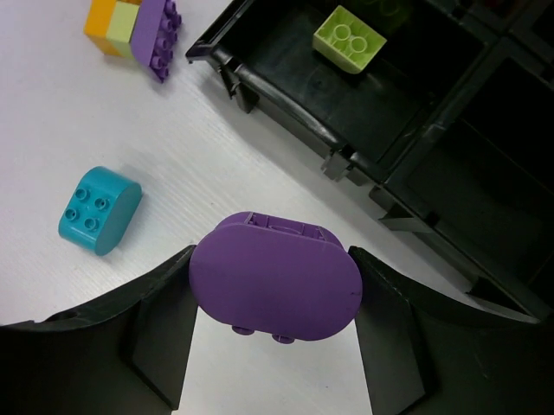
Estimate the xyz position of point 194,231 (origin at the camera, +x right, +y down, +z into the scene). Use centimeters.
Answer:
(-6.5, 2.1, 27.9)

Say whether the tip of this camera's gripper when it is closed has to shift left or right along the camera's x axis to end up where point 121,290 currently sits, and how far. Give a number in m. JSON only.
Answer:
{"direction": "left", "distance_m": 0.043}

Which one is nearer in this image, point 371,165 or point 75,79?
point 371,165

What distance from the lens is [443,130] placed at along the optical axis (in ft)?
0.65

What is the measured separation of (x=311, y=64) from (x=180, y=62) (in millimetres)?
112

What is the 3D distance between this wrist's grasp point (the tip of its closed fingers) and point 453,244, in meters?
0.11

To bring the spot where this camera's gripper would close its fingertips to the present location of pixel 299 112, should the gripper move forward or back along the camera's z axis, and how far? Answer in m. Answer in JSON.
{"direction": "forward", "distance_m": 0.058}

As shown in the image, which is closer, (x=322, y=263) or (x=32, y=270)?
(x=322, y=263)

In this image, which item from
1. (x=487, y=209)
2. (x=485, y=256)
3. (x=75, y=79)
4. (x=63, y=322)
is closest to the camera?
(x=63, y=322)

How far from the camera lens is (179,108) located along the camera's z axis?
28.9 centimetres

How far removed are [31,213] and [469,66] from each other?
34.6 cm

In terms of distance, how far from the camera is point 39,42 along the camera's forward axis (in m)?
0.30

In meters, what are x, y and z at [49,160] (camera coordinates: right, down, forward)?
(-0.191, -0.039, 0.288)

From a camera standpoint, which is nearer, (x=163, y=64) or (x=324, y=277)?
(x=324, y=277)

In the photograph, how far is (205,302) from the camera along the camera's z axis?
0.386 ft

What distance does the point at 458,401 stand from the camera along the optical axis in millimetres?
61

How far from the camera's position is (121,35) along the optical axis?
0.862ft

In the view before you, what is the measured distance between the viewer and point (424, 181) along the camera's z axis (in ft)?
0.91

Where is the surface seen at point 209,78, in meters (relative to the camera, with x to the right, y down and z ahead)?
(-0.055, -0.109, 0.290)

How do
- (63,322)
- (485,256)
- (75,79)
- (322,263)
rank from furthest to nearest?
(75,79) > (485,256) > (322,263) > (63,322)

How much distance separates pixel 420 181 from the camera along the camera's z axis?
27.7 cm

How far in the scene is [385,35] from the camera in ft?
0.86

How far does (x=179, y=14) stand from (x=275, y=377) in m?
0.31

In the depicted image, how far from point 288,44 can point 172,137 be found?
0.415 feet

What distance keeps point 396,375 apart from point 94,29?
1.004ft

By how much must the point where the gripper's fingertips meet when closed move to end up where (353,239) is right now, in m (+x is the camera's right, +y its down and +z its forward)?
(0.064, 0.006, 0.126)

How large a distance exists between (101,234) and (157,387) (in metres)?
0.18
